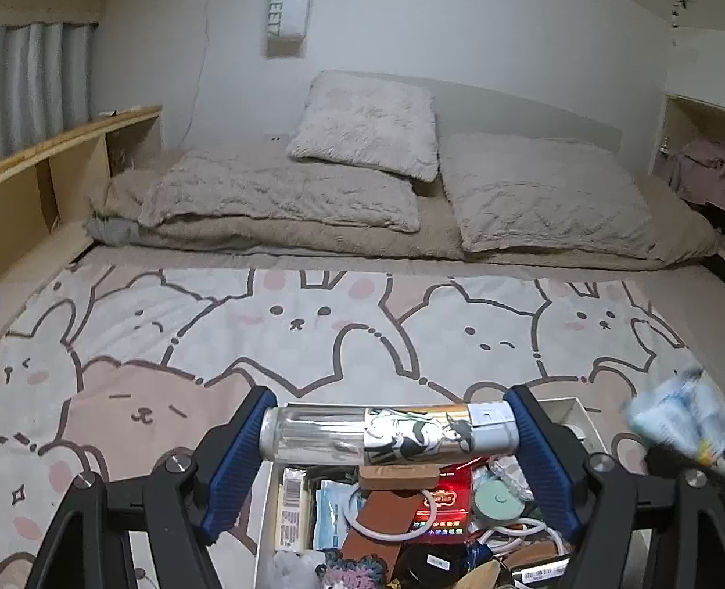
camera distance difference the surface at column 618, row 290 vs the surface at column 414, row 419:
0.605 m
sensor-to-surface at column 467, row 94 distance:
0.993 m
depth difference (the surface at column 534, row 38 farther than the surface at column 379, row 374):
0.362 m
the surface at column 336, row 58 camera distance:
0.934 m
distance camera to the surface at column 549, row 333:
0.593 m
true distance the surface at column 379, row 374 to the surface at column 414, row 419:
0.407 m
